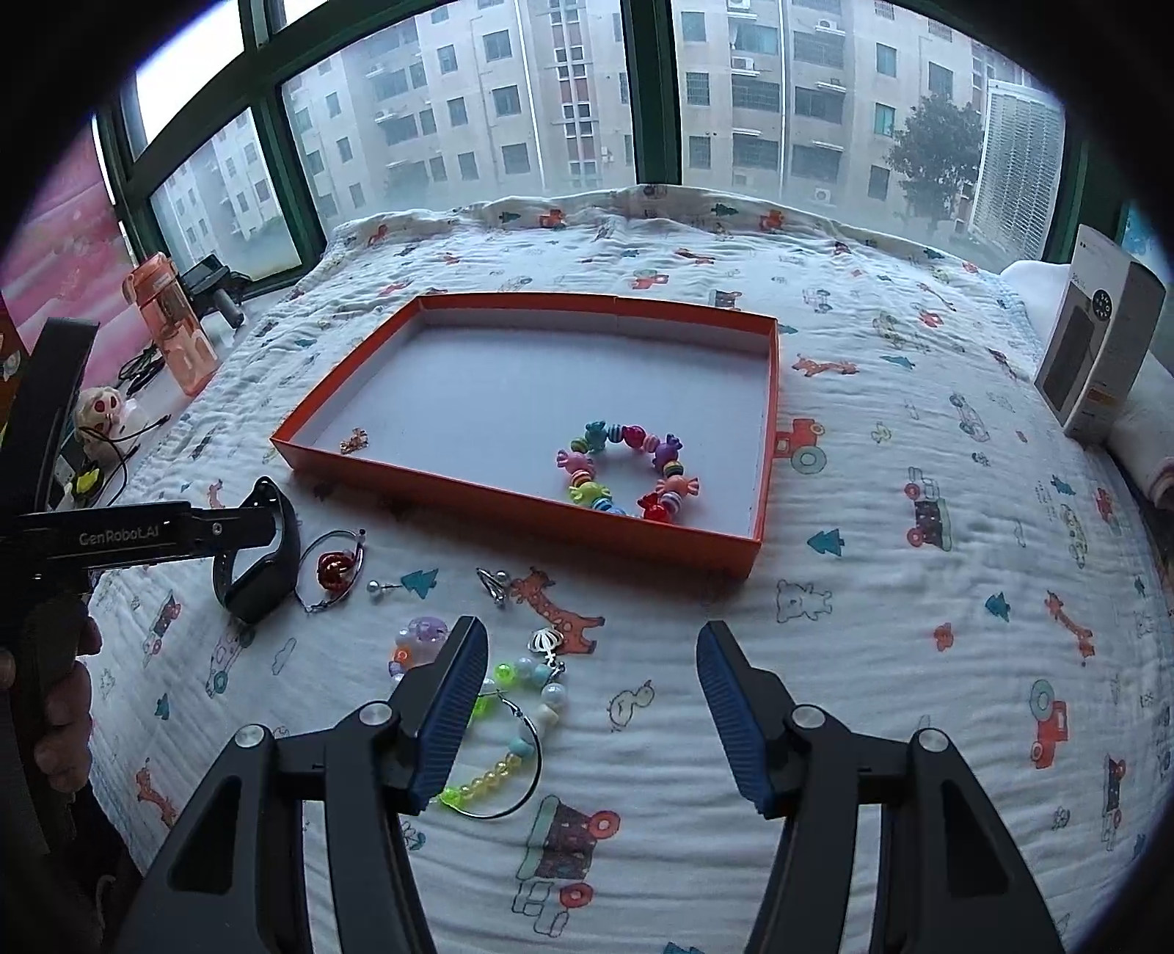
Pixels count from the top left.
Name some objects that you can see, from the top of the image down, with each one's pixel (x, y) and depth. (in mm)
1. colorful bead bracelet: [663, 503], 205 mm
2. silver earring: [497, 584], 200 mm
3. colorful bead bracelet: [544, 676], 165 mm

